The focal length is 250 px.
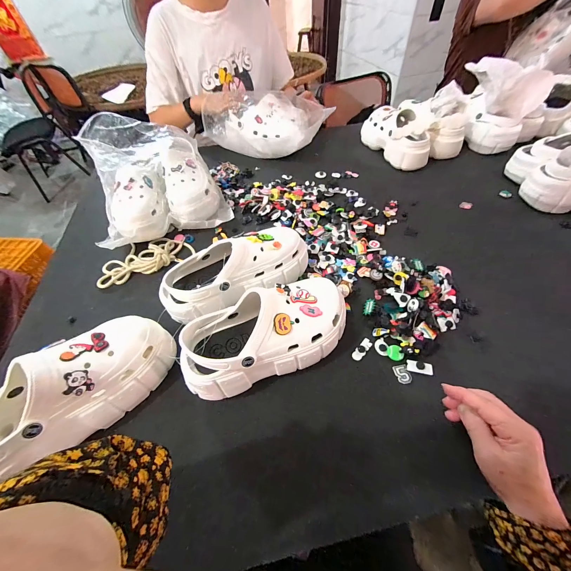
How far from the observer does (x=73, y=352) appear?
30.6 centimetres

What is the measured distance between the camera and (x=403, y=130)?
0.674 meters

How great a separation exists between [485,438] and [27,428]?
1.625ft

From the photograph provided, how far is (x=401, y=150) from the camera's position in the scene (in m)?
0.683

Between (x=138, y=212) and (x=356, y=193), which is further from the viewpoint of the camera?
(x=356, y=193)

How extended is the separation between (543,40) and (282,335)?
1.402m

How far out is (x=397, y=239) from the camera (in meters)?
0.535

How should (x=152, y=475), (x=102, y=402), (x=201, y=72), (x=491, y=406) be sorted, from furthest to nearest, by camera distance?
1. (x=201, y=72)
2. (x=102, y=402)
3. (x=491, y=406)
4. (x=152, y=475)

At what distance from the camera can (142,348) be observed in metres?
0.339

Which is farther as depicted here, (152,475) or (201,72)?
(201,72)

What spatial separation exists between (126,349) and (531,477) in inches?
18.15

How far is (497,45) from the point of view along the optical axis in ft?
3.332

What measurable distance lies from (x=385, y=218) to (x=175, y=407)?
54.7cm

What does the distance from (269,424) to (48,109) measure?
2731mm

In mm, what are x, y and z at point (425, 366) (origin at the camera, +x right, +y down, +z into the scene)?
(204, 119, 372)

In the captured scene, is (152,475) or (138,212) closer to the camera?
(152,475)

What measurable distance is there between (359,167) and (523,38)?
0.902 metres

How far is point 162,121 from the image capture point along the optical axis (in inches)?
33.98

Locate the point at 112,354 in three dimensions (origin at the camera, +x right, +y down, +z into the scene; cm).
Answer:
(-21.9, 8.8, 32.3)

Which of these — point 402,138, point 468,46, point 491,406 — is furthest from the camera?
point 468,46

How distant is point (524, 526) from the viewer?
0.800ft

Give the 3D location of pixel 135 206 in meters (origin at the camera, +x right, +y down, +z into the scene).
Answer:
(-0.299, -0.158, 0.509)

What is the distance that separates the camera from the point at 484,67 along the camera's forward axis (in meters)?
0.649
